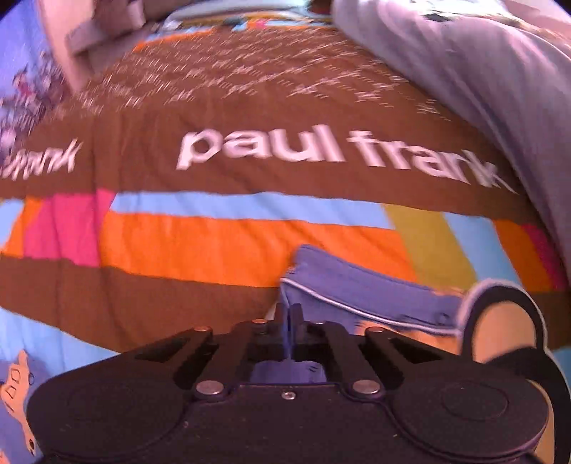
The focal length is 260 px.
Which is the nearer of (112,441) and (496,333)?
(112,441)

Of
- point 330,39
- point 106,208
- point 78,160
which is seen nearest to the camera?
point 106,208

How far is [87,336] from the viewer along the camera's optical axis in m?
0.151

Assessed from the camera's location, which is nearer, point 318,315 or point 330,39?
point 318,315

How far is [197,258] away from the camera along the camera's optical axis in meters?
0.196

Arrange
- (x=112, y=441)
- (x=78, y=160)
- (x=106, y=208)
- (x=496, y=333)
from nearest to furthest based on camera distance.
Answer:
(x=112, y=441) < (x=496, y=333) < (x=106, y=208) < (x=78, y=160)

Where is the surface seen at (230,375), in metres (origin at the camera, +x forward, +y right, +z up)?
(0.060, -0.015, -0.033)

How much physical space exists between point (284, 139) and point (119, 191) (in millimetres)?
190

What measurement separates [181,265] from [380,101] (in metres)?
0.360

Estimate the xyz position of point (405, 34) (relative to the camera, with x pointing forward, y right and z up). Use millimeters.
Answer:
(392, 249, 450)

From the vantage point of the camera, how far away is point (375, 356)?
0.250ft

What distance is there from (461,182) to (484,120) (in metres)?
0.153

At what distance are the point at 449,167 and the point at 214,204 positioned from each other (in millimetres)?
265

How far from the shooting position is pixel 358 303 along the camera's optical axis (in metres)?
0.169

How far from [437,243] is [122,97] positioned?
548mm

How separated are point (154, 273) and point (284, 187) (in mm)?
135

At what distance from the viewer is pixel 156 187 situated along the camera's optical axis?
0.239 meters

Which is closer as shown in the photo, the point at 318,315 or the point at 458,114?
the point at 318,315

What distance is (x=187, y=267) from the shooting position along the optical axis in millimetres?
191

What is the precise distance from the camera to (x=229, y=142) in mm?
278

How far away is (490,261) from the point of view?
7.75 inches

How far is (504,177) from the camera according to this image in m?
0.263

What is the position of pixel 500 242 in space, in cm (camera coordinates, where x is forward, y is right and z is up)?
(20.8, 21.5, 0.3)
